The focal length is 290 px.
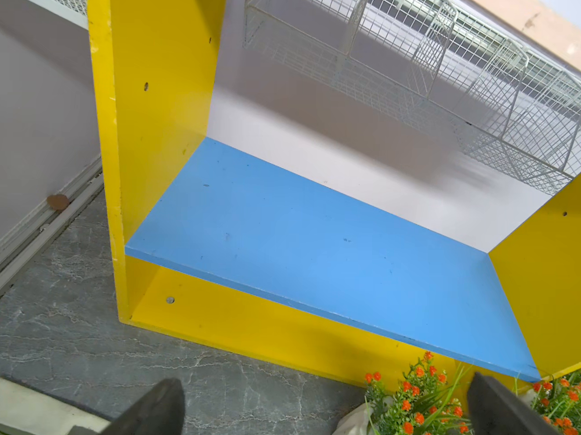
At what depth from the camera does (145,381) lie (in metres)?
0.338

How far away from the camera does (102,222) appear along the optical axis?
0.453 metres

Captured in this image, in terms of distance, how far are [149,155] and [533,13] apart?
10.81 inches

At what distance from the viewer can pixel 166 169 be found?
0.319m

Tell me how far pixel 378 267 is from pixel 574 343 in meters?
0.239

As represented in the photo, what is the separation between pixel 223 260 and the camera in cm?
30.5

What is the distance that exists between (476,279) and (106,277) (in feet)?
1.699

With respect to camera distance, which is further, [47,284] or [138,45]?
[47,284]

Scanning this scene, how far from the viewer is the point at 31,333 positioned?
33.8 cm

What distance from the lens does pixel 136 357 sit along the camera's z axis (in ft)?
1.153

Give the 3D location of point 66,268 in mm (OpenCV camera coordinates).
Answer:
(-276, 60, 395)

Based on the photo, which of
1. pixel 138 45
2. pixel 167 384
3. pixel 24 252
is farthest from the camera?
pixel 24 252

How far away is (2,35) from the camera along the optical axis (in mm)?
342

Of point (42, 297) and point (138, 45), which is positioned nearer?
point (138, 45)

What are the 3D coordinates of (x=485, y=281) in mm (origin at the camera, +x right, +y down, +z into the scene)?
(300, 92, 423)

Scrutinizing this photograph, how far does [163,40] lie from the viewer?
8.92 inches

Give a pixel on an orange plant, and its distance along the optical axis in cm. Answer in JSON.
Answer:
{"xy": [415, 419], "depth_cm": 24.6}

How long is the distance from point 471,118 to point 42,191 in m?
0.700
